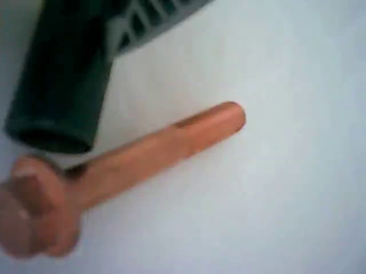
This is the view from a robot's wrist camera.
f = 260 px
Query: How much distance separates the camera from the spot at (290,201)? Report lengths in centimetres. Just the number.
Result: 13.1
Query: From this vantage point, how far off is the spot at (332,261)? Report lengths in centimetres. Just the number.
Result: 12.9
Query: What distance is the spot at (326,260) from the camera at? Report lengths in centimetres. Just the number.
Result: 13.0
Query: How far from the camera would you say the spot at (338,258) is? Report lengths in centimetres. Just the number.
Result: 12.8
Query: Give an estimate of the distance between the spot at (326,260) and the spot at (290,201). Report lengths in centimetres. Just the number.
Result: 3.4
